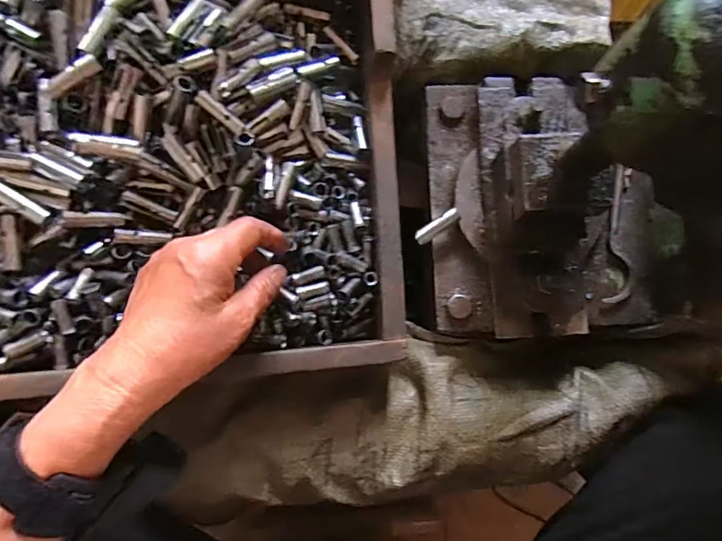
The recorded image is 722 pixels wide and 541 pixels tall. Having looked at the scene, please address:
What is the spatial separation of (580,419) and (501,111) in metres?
0.26

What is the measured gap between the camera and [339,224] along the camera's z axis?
0.38 meters

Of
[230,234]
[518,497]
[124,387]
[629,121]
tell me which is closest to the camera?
[629,121]

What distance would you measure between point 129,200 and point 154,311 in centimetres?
11.6

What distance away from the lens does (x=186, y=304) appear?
27.3 cm

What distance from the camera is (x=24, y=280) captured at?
34.6 cm

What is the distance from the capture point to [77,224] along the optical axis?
34.4cm

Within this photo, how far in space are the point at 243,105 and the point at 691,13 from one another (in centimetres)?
30.1

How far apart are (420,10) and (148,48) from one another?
222mm

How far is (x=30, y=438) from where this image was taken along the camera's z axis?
257 millimetres

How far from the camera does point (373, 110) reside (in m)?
0.38

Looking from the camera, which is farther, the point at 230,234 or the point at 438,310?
the point at 438,310

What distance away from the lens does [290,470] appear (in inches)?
15.47

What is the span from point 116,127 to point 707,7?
1.178ft

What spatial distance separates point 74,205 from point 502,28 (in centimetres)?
35.6

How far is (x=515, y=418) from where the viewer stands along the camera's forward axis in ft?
1.24

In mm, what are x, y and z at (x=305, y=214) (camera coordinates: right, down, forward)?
(-44, -45, 389)

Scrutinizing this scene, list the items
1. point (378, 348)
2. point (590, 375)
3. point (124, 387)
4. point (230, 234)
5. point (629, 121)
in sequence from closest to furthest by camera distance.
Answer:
point (629, 121)
point (124, 387)
point (230, 234)
point (378, 348)
point (590, 375)

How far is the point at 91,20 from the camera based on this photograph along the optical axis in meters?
0.34

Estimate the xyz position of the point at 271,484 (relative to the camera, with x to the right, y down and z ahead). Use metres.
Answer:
(-0.074, 0.179, 0.398)

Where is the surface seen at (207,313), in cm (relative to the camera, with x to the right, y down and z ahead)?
(-8.7, 2.5, 27.7)

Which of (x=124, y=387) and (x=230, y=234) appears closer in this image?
(x=124, y=387)

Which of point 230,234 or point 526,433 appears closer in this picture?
point 230,234
